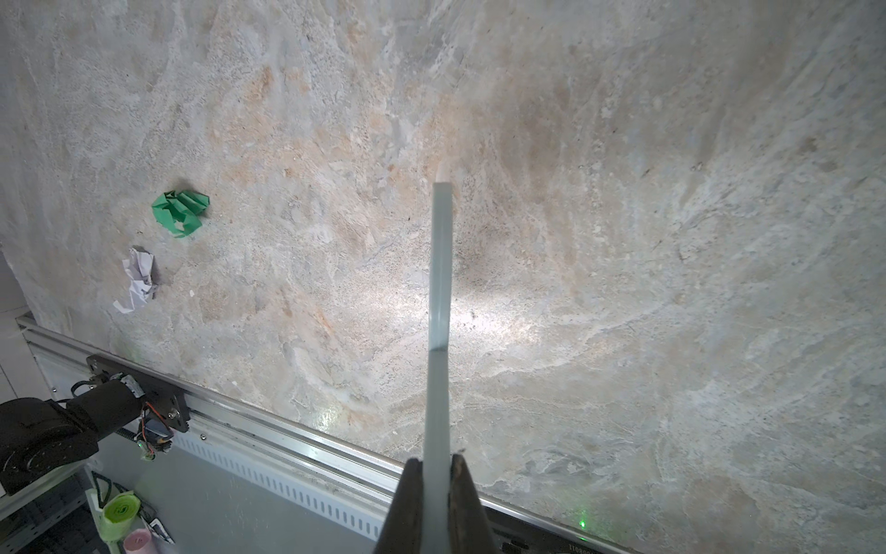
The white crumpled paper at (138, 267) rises 19 mm from the table.
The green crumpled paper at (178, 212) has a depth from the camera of 291 mm.
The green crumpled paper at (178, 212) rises 24 mm from the table.
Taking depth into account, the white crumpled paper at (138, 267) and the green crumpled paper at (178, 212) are 128 mm apart.
